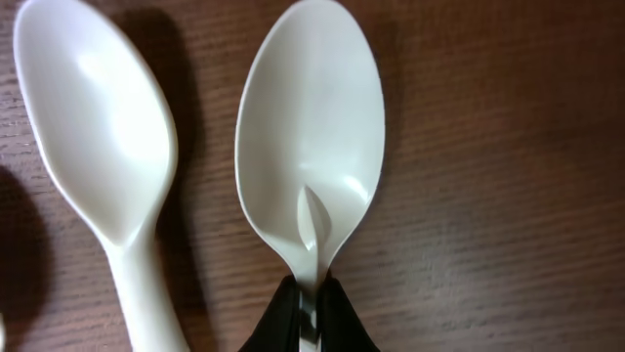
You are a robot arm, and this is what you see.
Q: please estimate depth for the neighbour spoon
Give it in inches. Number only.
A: 3.1
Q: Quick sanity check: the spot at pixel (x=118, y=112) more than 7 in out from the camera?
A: No.
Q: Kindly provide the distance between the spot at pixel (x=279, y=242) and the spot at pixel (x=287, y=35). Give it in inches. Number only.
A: 2.1
